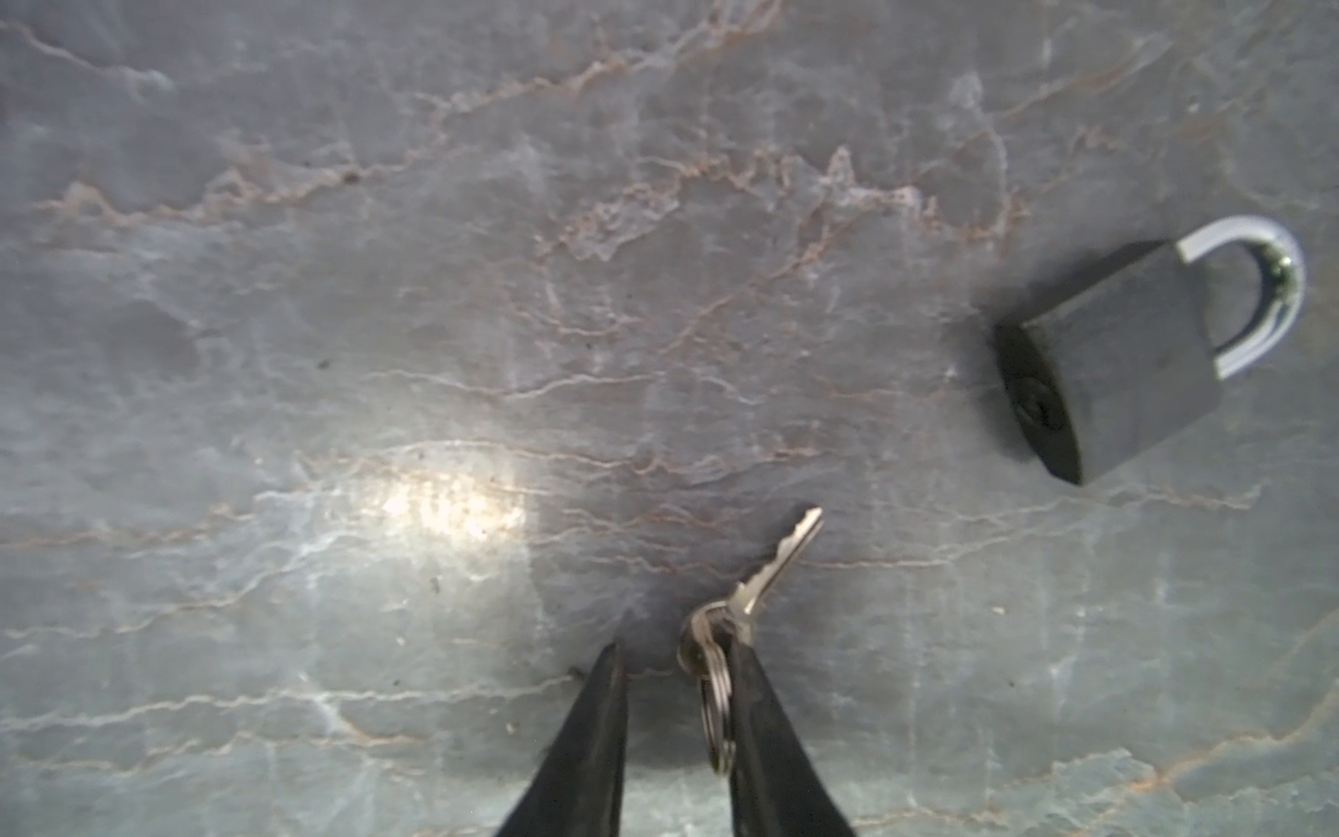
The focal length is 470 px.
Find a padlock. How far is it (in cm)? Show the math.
Location: (1113, 367)
Edge pixels: (1112, 254), (1204, 414)
Span in pixels = sqrt((1204 - 1112)^2 + (414 - 254)^2) = 185 px
Actual span: about 3.2 cm
Distance = focal length * actual span / span in pixels = 470 * 3.2 / 185 = 8.1 cm
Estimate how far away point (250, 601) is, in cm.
9.0
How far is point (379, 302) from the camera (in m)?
0.08
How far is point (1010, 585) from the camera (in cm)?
9.9
